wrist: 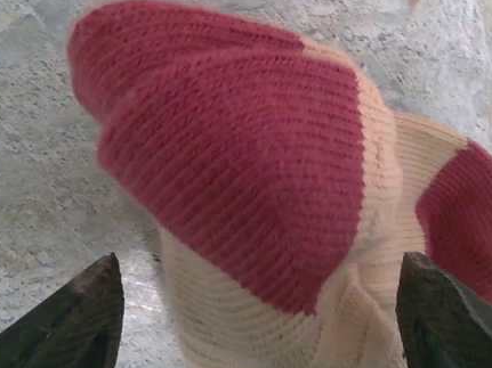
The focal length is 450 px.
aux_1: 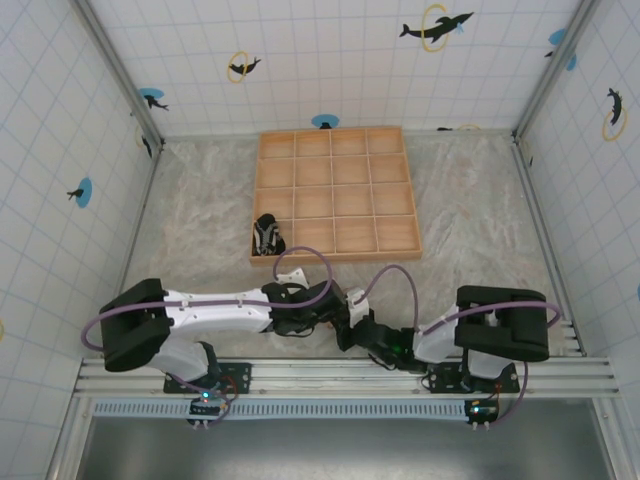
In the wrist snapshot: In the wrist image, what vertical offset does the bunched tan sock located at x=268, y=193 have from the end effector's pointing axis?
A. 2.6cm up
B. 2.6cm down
A
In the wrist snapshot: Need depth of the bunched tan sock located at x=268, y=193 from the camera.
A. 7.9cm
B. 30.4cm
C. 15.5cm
A
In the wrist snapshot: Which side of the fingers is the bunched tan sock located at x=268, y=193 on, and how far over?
0.1cm to the right.
